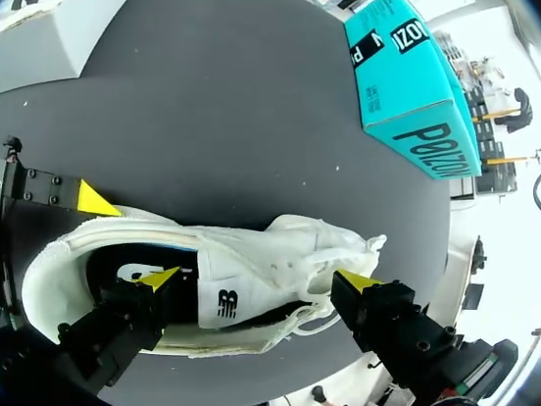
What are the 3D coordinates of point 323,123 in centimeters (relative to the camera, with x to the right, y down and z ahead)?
(6.9, -10.2, 24.7)

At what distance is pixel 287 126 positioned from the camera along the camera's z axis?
0.725 feet

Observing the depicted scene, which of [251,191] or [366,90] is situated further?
[366,90]

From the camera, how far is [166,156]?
0.533 feet

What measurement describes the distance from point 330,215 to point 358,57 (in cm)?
28.4

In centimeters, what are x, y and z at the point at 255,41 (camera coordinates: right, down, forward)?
(-1.6, -20.4, 20.4)

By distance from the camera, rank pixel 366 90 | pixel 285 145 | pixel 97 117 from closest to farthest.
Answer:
pixel 97 117, pixel 285 145, pixel 366 90

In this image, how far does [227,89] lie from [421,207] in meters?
0.470

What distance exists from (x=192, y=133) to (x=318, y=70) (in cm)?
20.5

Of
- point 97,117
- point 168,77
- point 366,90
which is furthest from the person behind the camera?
point 366,90

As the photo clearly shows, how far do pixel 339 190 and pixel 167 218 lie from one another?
0.662 feet

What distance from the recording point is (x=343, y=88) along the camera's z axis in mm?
271

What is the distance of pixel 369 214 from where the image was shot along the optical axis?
0.286 m

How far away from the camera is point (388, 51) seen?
21.6 cm

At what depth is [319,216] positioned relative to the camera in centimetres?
23.8

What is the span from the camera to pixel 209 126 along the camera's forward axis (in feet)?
0.593

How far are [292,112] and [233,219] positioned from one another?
0.139m

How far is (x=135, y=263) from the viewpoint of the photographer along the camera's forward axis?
4.57 inches

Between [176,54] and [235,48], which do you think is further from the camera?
[235,48]

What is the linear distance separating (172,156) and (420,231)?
51.3cm

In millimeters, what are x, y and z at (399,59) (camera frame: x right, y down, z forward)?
(191, -205, 202)

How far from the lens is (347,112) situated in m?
0.271

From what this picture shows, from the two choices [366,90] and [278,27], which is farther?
[366,90]
